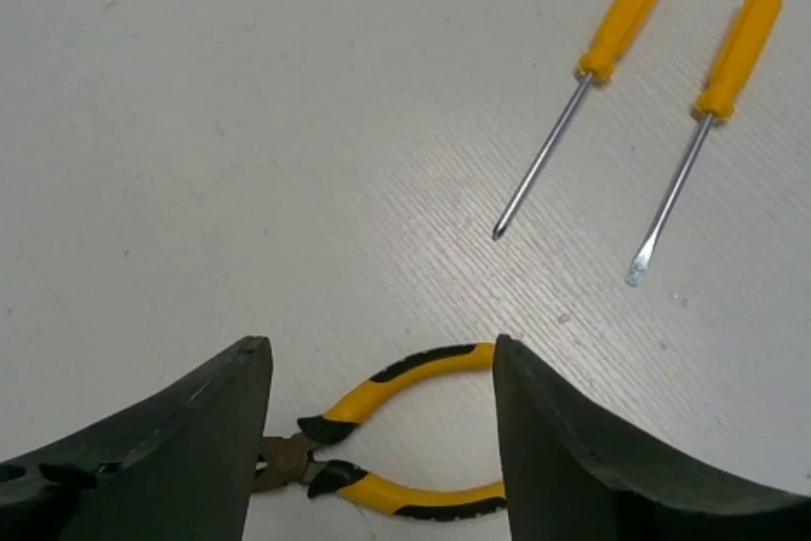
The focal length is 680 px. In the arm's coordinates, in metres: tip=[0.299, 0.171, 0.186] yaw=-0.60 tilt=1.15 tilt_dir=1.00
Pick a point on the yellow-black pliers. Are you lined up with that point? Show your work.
Yellow-black pliers: at (288, 461)
Where the gripper would land, going straight down: (418, 411)
Gap right in the picture ≈ -0.059 m
Gap up in the picture ≈ -0.024 m
Picture right, in the arm's axes = (cos(yaw), sin(yaw)) = (cos(-0.60), sin(-0.60)) = (0.825, -0.565)
Picture up, in the arm's axes = (-sin(yaw), cos(yaw)) = (0.565, 0.825)
Move = gap right * picture right + gap up * picture up = -0.059 * (0.825, -0.565) + (-0.024) * (0.565, 0.825) = (-0.062, 0.014) m
Goal = tip + move = (0.299, 0.171) + (-0.062, 0.014) = (0.237, 0.185) m
Length of the move = sqrt((-0.062)^2 + 0.014^2) = 0.064 m
Lined up (within 0.02 m)? 0.064 >= 0.02, so no
